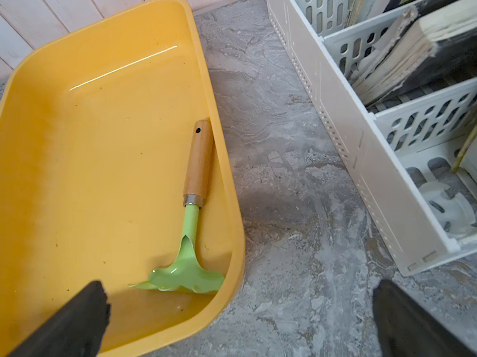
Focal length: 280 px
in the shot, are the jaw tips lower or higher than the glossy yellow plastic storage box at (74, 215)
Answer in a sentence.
In the shot, the jaw tips appear lower than the glossy yellow plastic storage box at (74, 215).
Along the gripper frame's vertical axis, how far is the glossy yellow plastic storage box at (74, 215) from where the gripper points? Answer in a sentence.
The up/down offset of the glossy yellow plastic storage box at (74, 215) from the tool axis, in the gripper's own frame, is 120 mm down.
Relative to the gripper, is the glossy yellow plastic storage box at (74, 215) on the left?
Yes.
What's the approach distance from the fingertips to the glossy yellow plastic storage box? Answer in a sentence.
The glossy yellow plastic storage box is 176 mm ahead.
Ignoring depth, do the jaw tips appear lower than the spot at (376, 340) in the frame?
No.
